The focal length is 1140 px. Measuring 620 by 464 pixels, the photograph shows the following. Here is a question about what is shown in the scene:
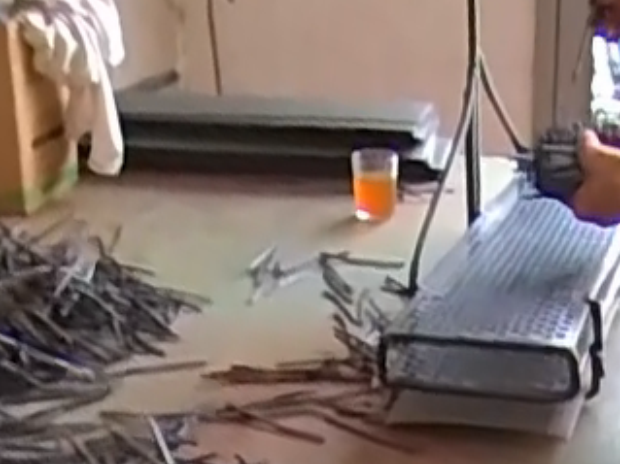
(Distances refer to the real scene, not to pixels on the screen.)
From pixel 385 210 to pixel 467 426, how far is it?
0.583 metres

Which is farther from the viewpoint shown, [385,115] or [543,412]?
[385,115]

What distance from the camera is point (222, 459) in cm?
83.3

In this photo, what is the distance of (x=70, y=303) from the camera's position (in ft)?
3.509

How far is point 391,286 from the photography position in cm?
119.1

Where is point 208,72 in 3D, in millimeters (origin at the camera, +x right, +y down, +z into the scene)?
(-217, -346, 2497)

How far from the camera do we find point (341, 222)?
1.434 meters

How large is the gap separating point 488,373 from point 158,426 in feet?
0.823

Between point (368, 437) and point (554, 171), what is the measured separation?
290mm

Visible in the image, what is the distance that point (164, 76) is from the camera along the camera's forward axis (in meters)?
2.691

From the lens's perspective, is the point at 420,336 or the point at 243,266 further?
the point at 243,266

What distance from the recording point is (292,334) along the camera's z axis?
3.567 ft

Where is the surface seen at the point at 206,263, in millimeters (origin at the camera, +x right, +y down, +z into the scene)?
(-112, 34, 1264)

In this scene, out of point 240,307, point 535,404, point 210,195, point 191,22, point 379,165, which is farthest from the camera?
point 191,22

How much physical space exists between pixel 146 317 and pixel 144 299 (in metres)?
0.046

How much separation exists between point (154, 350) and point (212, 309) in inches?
4.35

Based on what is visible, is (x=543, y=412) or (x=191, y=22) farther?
(x=191, y=22)

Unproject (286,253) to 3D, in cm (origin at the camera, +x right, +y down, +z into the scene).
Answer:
(-2.7, 2.5, 136.8)

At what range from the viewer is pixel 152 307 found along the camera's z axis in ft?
3.776

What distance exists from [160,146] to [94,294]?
1.749 feet

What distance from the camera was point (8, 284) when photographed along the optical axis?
1036mm

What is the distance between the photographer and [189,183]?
156.1cm

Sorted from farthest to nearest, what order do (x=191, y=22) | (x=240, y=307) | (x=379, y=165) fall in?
1. (x=191, y=22)
2. (x=379, y=165)
3. (x=240, y=307)
